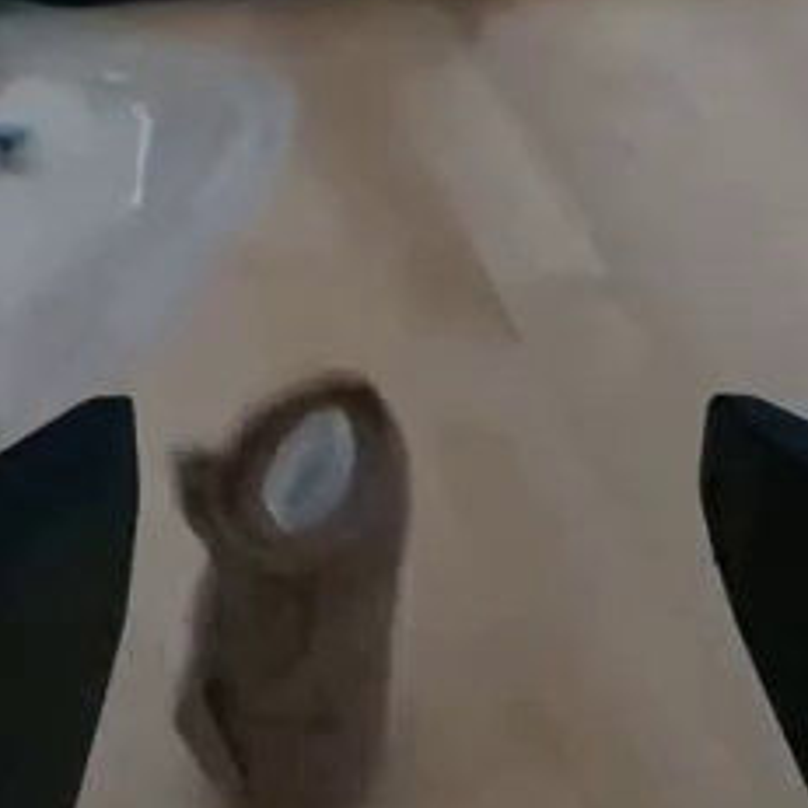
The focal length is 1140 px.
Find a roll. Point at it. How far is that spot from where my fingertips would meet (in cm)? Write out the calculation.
Where the fingertips would meet: at (425, 441), depth ≈ 10.9 cm
Roll: at (299, 589), depth ≈ 19.5 cm
Forward = object depth - fingertip depth = 19.5 - 10.9 = 8.6 cm
Right of the fingertips ≈ -1.3 cm
Down from the fingertips ≈ 4.0 cm
Total distance = √(forward² + right² + down²) = √(8.6² + (-1.3)² + 4.0²) = 9.6 cm
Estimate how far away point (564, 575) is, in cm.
30.7
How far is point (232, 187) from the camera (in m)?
0.432
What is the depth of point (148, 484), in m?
0.326
